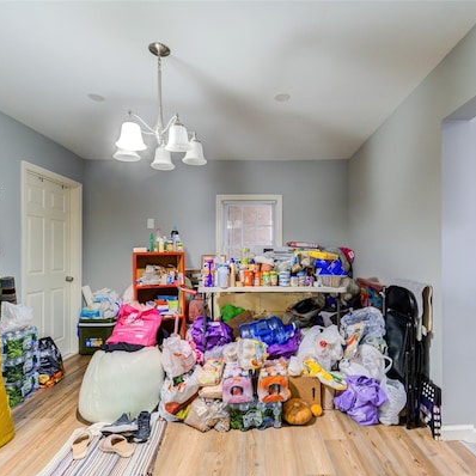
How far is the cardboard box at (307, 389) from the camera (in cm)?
232.4
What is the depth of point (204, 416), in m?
2.113
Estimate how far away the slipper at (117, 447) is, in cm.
185.8
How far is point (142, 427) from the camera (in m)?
2.002
